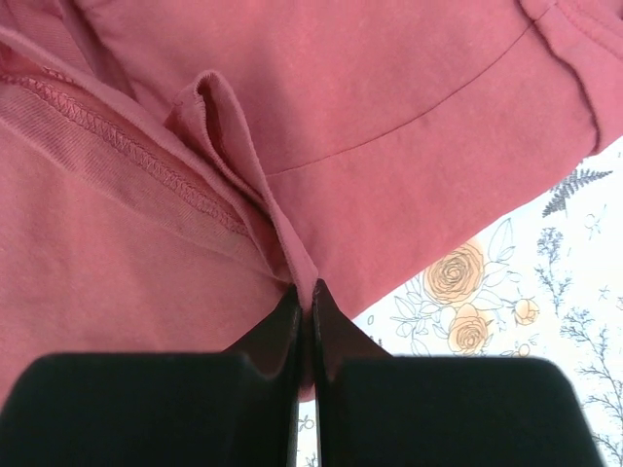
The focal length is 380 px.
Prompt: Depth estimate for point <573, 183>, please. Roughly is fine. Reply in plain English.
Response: Point <573, 183> appears at a camera distance of 22 cm.

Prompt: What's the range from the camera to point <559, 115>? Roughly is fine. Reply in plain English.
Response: In this image, the depth of point <559, 115> is roughly 20 cm.

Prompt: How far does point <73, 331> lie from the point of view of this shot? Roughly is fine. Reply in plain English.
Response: From where the picture was taken, point <73, 331> is about 17 cm away.

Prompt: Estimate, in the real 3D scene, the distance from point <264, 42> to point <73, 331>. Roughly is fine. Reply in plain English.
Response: The estimated distance from point <73, 331> to point <264, 42> is 16 cm.

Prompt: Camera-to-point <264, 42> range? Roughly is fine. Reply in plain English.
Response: Point <264, 42> appears at a camera distance of 16 cm.

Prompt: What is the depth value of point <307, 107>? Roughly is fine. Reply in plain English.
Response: Along the camera's viewing axis, point <307, 107> is 17 cm out.

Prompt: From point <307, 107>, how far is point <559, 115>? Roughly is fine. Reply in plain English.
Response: A straight line from point <307, 107> to point <559, 115> would be 13 cm long.

